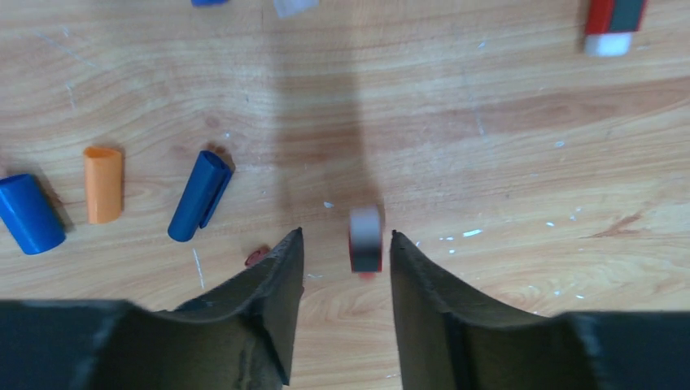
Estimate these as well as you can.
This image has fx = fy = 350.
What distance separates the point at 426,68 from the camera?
Depth: 5 in.
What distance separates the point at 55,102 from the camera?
Depth: 5 in.
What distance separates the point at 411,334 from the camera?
Depth: 4 in.
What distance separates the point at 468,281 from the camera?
Depth: 7 in.
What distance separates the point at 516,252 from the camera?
Depth: 7 in.
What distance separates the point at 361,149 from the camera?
Depth: 6 in.
